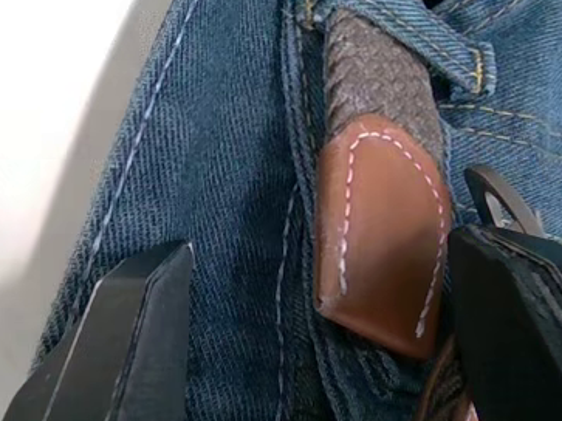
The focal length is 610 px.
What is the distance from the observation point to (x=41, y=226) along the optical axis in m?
0.11

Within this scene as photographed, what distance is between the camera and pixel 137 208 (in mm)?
104

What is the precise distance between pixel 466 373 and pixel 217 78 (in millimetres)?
68

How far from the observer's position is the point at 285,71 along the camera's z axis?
116 mm

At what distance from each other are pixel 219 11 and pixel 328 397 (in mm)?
74

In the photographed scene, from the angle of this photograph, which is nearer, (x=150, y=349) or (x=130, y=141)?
(x=150, y=349)

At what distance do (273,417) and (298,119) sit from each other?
0.05 m

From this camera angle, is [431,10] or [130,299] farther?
[431,10]

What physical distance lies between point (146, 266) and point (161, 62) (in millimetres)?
42

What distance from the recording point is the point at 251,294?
107 mm

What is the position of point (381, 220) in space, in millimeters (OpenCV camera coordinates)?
(16, 2, 97)

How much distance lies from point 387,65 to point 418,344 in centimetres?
5.0

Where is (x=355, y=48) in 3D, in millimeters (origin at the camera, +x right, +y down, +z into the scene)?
(13, -29, 108)

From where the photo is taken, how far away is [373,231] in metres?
0.10

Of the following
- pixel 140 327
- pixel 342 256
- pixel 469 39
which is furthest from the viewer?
pixel 469 39

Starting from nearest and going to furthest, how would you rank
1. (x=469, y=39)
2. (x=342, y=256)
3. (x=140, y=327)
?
(x=140, y=327) < (x=342, y=256) < (x=469, y=39)

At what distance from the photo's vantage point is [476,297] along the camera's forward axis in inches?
3.32

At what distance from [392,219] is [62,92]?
6.4 centimetres

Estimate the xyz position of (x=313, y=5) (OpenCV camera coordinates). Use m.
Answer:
(0.006, -0.038, 0.114)

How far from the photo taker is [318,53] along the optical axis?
113 mm

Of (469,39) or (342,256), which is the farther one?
(469,39)

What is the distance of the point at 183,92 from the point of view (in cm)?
11.2

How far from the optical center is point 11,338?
0.10 metres
